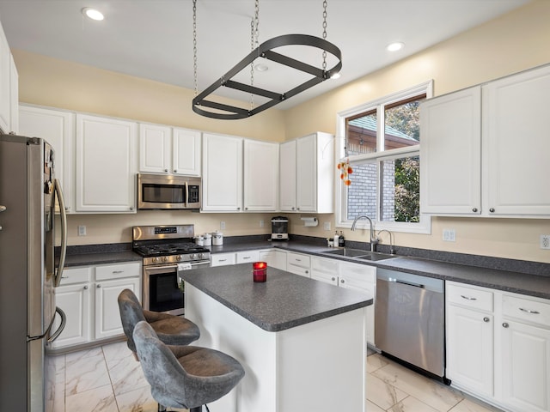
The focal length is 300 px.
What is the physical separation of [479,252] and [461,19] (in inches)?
80.7

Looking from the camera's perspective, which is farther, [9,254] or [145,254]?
[145,254]

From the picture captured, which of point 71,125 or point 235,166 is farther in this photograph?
point 235,166

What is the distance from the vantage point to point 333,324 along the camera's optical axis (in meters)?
1.56

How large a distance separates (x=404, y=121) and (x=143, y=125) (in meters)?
3.01

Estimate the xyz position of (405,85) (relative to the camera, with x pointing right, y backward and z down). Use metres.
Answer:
(1.43, -3.33, -1.32)

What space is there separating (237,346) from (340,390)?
23.0 inches

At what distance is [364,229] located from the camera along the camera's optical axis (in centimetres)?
377

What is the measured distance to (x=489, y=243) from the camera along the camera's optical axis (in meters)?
2.65

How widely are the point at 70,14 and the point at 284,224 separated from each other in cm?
355

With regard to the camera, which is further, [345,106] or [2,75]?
[345,106]

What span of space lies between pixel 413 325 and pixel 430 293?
35 cm

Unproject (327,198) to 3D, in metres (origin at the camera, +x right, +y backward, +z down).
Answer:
(0.72, -4.12, -0.10)

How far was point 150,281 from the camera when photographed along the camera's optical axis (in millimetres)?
3289

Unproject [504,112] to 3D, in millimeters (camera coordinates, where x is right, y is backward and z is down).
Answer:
(1748, -2318, -712)

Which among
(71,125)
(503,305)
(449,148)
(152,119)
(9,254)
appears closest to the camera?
(9,254)

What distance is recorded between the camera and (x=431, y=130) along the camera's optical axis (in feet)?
9.11

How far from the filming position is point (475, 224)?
2740mm

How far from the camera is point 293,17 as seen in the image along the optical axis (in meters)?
2.62

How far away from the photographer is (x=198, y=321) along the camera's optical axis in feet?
7.10

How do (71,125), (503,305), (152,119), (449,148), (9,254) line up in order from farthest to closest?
(152,119) > (71,125) > (449,148) > (503,305) > (9,254)

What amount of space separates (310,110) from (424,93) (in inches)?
70.2

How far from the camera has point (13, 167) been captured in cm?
159
